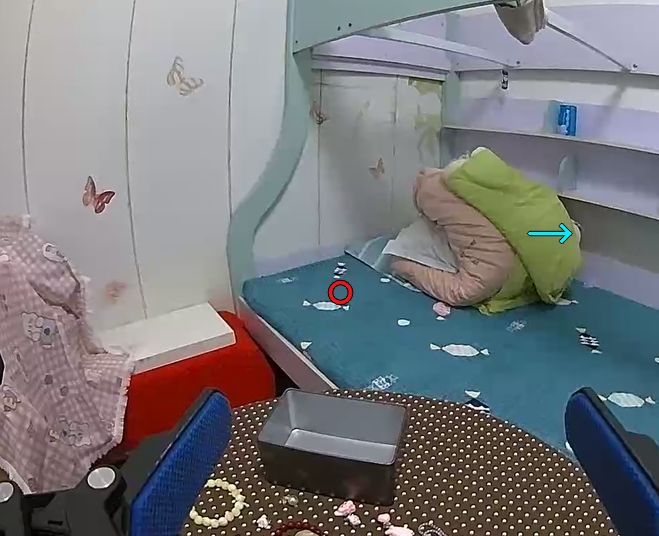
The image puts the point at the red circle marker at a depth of 1.57 m.
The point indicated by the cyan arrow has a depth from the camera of 1.32 m.
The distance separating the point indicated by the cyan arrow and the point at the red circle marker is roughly 0.89 m.
